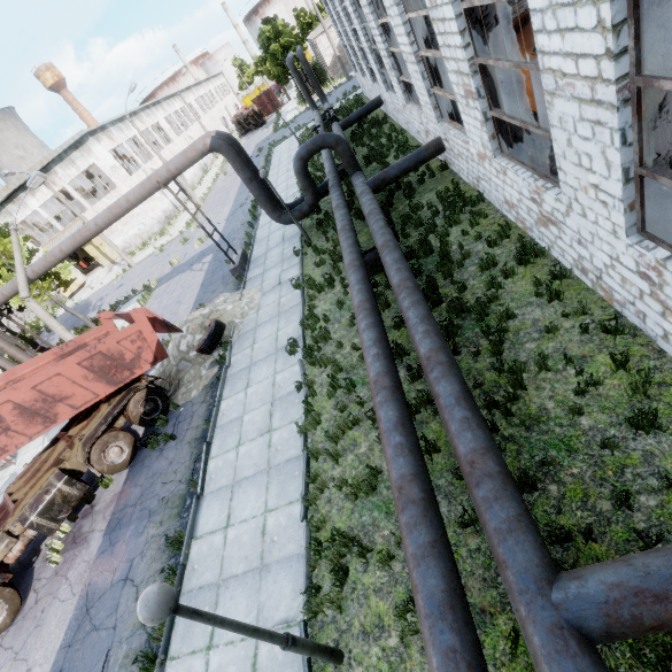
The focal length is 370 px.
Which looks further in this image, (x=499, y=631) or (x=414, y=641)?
(x=414, y=641)

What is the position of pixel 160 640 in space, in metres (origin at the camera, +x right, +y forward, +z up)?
(-3.21, 6.73, -5.55)

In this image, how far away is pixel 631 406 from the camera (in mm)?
5453

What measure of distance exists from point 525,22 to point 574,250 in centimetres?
988

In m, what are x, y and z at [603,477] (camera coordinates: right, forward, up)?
(3.65, 5.06, -1.93)

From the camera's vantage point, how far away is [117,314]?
13.3m

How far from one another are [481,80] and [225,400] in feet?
33.7

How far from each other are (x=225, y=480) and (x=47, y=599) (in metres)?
5.65

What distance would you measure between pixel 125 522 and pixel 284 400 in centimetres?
529

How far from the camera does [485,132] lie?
333 inches

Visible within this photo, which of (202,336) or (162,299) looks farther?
(162,299)

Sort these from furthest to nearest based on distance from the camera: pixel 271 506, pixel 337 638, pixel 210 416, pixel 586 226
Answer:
pixel 210 416 > pixel 271 506 > pixel 586 226 > pixel 337 638

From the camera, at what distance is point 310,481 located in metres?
7.38

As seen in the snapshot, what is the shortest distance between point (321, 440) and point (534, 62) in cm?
773

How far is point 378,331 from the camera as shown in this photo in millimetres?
7610

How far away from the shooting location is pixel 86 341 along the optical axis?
12893 millimetres

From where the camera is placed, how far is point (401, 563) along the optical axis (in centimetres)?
565

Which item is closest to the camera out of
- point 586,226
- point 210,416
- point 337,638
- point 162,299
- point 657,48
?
point 657,48

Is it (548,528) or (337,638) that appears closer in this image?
(548,528)

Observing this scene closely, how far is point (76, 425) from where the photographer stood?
37.4ft

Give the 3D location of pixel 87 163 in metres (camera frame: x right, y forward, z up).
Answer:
(-22.61, 33.23, 15.69)

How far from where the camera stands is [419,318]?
23.3ft

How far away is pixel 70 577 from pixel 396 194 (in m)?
15.7
